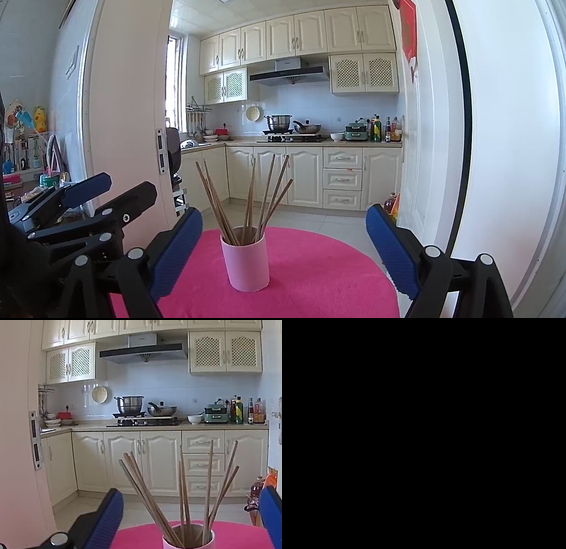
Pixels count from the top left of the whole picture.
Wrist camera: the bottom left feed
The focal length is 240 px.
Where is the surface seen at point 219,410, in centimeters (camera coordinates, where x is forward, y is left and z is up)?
(219.2, -74.4, 22.9)

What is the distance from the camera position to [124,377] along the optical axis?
2751mm

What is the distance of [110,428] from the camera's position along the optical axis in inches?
93.21

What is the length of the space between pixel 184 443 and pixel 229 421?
514 mm

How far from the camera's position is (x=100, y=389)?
9.337 ft

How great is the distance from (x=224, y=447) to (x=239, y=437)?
0.529 feet

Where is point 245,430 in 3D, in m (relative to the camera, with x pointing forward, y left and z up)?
(1.995, -0.935, 0.032)

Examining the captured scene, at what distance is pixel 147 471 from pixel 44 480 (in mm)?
1777

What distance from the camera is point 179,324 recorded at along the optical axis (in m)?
2.19

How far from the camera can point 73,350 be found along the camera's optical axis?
2.64 metres

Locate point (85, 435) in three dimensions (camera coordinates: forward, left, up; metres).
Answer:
(2.442, 0.585, -0.007)

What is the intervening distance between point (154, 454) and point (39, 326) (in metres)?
1.84

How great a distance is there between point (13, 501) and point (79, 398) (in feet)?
8.53

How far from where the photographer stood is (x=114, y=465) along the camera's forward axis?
2403 mm

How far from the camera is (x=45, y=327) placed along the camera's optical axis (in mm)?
2631

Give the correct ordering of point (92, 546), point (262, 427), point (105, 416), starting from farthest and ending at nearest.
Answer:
point (105, 416)
point (262, 427)
point (92, 546)

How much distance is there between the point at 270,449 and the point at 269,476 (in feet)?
0.91

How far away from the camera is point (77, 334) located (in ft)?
8.26

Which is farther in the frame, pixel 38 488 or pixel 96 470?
pixel 96 470

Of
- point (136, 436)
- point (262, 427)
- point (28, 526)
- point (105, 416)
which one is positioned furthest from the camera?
point (105, 416)

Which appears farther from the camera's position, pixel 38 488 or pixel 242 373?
pixel 242 373

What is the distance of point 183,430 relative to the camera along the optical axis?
2.16m

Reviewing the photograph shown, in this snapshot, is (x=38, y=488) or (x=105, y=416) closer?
(x=38, y=488)
